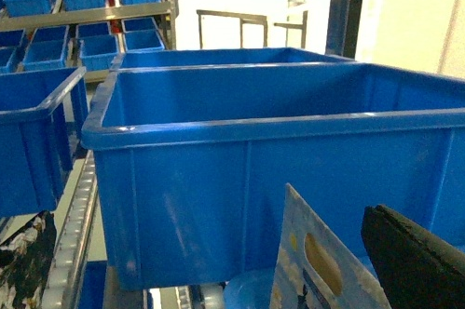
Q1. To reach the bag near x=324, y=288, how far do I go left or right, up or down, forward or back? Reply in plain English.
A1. The fingertips need to go 75 mm right, 116 mm down and 67 mm forward.

